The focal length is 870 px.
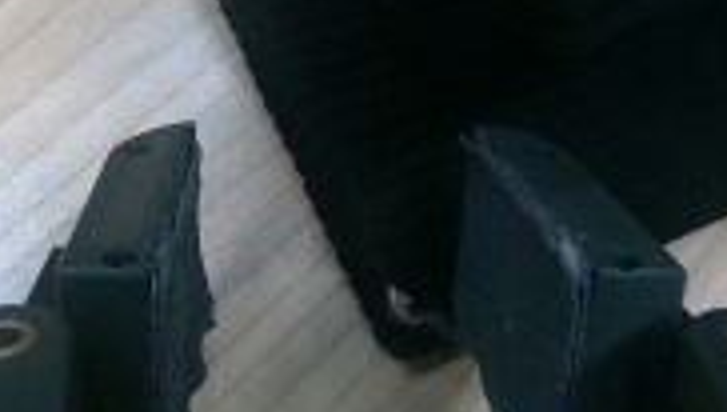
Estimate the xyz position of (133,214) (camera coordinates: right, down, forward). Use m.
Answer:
(-0.021, 0.001, 0.077)

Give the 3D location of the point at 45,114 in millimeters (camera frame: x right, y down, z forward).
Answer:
(-46, -13, 121)

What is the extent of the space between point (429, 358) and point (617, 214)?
3.6cm

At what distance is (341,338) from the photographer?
0.110 meters

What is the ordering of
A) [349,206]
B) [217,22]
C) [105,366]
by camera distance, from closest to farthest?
1. [105,366]
2. [349,206]
3. [217,22]

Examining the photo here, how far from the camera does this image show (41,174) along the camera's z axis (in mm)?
117

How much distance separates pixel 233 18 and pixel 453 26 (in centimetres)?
3.0

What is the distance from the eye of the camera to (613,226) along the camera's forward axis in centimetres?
7.8

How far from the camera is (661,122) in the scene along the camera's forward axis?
0.110 meters

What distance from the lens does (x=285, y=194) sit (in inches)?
4.44

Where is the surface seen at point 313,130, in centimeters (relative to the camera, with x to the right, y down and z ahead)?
(-0.6, -0.9, 10.6)

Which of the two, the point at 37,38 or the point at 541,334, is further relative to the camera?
the point at 37,38

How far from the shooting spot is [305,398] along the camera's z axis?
109 mm

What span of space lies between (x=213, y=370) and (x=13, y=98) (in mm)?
50

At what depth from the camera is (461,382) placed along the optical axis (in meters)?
0.109

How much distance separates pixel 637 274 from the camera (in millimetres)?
72

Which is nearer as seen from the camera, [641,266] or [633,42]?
[641,266]

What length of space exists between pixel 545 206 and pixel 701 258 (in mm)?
40

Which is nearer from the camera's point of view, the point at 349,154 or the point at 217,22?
the point at 349,154

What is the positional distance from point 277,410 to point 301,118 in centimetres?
3.6

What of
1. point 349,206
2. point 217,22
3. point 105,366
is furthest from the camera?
point 217,22

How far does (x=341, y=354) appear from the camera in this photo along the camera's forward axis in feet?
0.363
